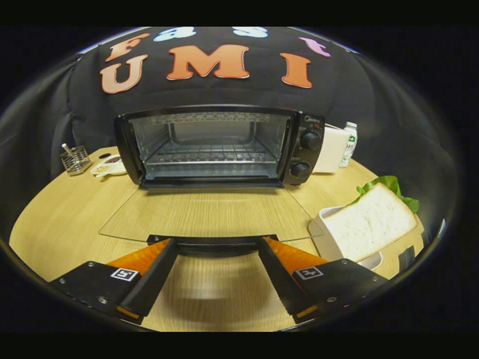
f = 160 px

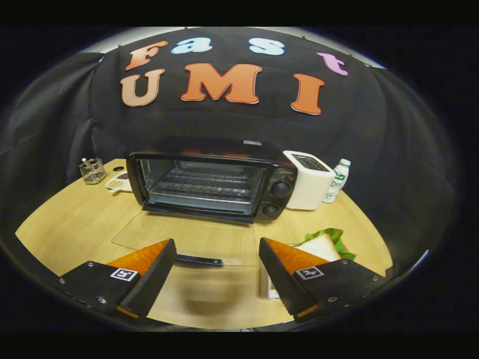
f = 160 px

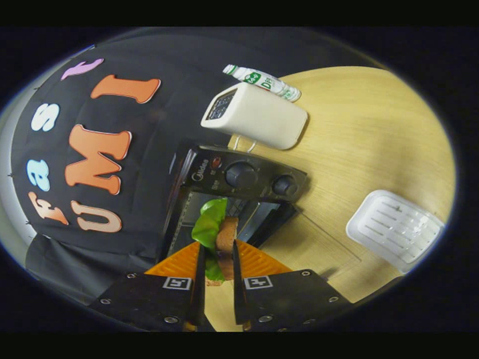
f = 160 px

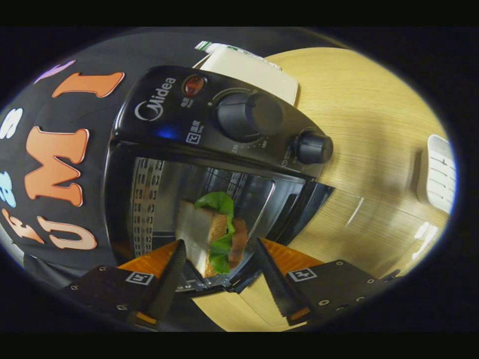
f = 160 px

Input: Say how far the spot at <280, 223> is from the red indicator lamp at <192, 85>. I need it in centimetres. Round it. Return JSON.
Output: {"value_cm": 18}
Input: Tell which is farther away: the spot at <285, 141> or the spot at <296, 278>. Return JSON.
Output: {"value": "spot at <285, 141>"}
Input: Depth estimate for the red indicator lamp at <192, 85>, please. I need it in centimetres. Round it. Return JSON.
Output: {"value_cm": 7}
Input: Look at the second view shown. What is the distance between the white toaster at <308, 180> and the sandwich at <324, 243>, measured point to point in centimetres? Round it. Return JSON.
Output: {"value_cm": 23}
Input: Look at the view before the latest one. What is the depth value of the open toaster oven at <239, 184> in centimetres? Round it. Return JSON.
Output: {"value_cm": 18}
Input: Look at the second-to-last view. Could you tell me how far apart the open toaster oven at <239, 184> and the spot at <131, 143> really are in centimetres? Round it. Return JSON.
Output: {"value_cm": 60}
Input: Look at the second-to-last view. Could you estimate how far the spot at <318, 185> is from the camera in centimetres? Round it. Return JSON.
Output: {"value_cm": 24}
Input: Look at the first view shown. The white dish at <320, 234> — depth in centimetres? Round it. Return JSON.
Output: {"value_cm": 21}
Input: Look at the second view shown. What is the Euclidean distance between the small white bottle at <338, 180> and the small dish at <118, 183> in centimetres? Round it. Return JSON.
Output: {"value_cm": 80}
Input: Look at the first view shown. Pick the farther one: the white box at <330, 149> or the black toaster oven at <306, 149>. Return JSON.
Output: {"value": "white box"}
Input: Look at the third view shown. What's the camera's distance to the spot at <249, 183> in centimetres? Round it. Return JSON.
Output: {"value_cm": 19}
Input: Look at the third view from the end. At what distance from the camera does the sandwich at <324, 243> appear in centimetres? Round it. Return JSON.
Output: {"value_cm": 21}
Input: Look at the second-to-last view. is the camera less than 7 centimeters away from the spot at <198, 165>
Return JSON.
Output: {"value": false}
